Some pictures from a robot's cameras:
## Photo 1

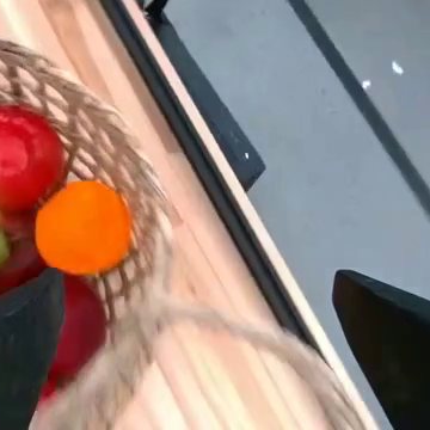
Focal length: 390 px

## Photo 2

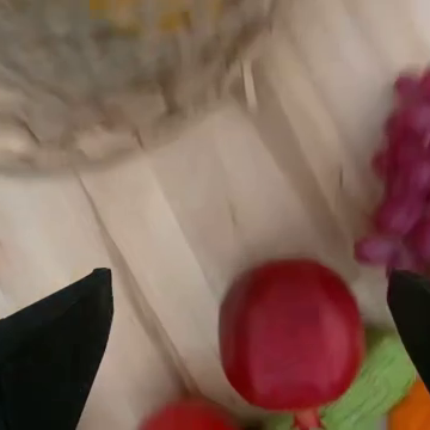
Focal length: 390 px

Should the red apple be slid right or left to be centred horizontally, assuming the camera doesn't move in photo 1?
Right.
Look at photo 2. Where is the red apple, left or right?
Right.
